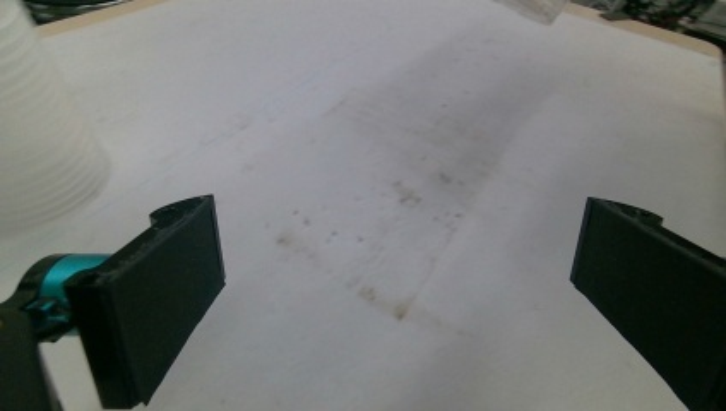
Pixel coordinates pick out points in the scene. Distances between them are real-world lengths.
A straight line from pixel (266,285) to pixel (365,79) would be 20 cm long.
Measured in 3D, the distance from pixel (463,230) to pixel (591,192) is 10 cm.
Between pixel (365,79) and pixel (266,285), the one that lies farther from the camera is pixel (365,79).
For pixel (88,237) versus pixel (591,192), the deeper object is pixel (591,192).
